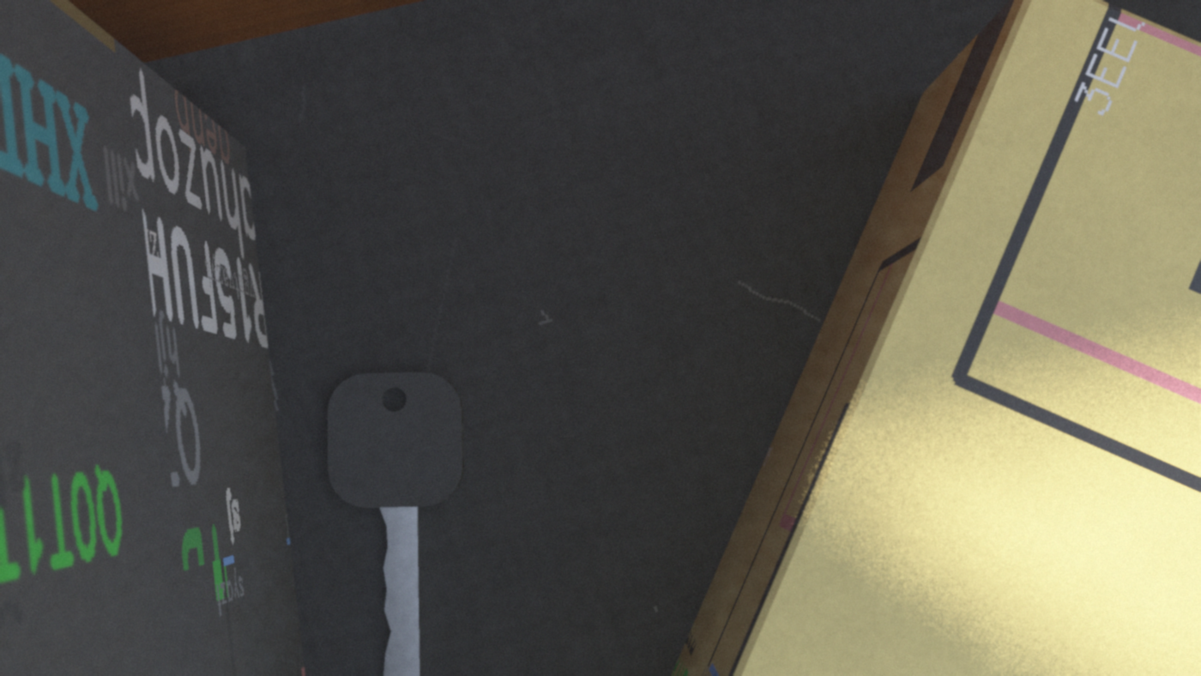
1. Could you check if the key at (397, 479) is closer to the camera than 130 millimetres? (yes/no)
No.
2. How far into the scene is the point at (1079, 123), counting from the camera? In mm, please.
183 millimetres.
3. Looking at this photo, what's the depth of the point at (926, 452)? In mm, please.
180 millimetres.
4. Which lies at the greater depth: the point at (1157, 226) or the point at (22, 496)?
The point at (1157, 226).
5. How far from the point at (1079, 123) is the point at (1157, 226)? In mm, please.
16 millimetres.
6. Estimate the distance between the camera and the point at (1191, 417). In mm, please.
180 millimetres.
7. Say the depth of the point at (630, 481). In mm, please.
245 millimetres.
